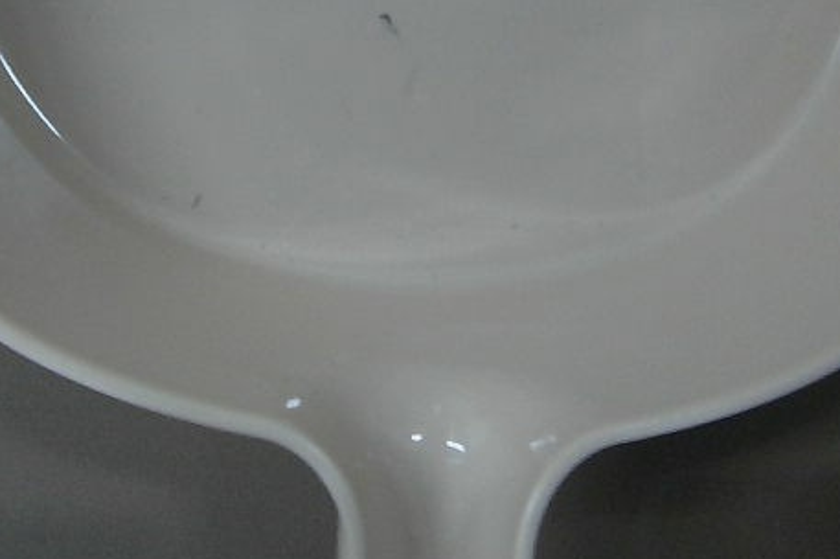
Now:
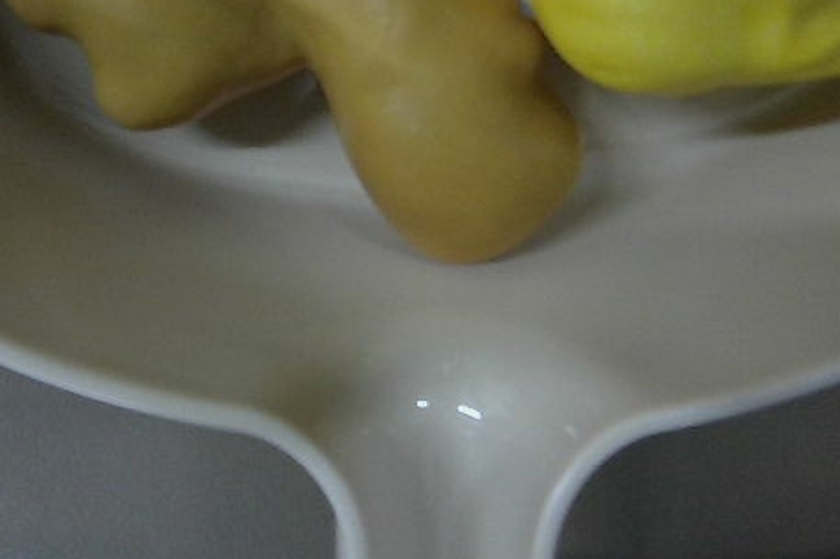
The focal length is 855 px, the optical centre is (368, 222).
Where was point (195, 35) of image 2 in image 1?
out of view
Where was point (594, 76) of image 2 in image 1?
out of view
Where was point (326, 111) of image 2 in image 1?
out of view
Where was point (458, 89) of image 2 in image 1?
out of view
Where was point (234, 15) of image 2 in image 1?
out of view
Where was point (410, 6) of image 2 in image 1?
out of view
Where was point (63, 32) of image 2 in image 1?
out of view
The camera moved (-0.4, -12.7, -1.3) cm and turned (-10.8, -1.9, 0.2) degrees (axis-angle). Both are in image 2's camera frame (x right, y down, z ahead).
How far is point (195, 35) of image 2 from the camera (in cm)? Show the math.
Match in image 1: out of view, so can't triangulate
Depth ≈ 13.3 cm
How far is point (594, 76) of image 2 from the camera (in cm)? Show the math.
Match in image 1: out of view, so can't triangulate
Depth ≈ 13.1 cm
